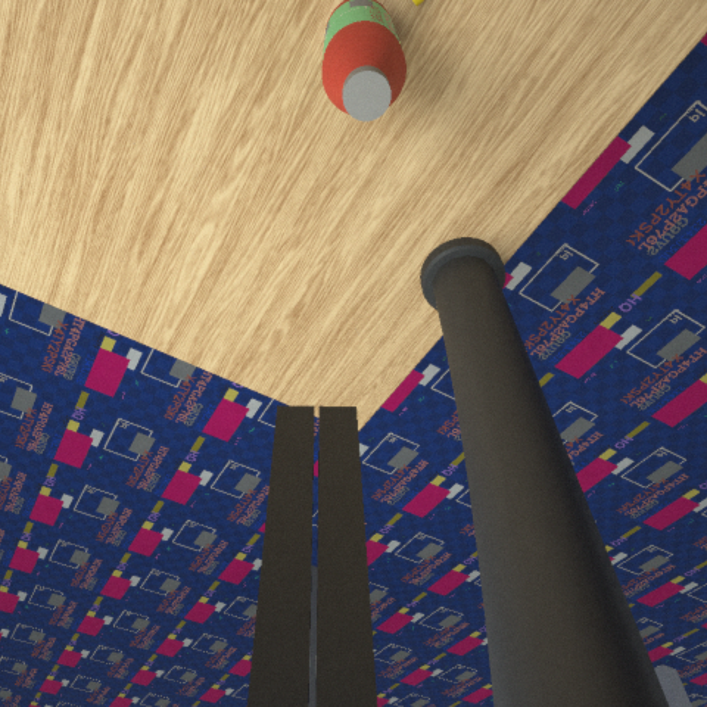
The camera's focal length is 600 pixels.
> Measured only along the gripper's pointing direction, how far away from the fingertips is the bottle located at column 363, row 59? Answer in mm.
Approx. 313 mm.
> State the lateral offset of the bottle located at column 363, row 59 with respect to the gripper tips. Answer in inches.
1.0 in to the right or so.
